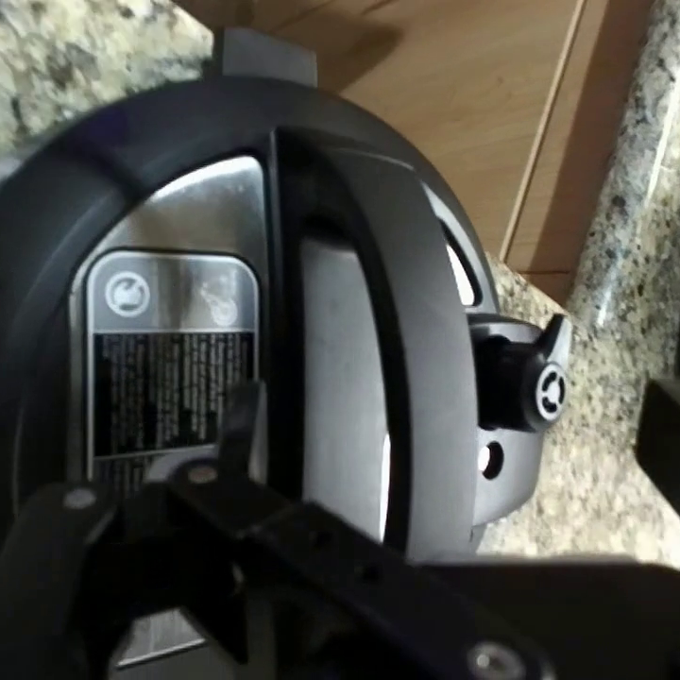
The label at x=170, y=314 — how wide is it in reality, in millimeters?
roughly 44 mm
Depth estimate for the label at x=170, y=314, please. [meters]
Somewhere near 0.179 m.
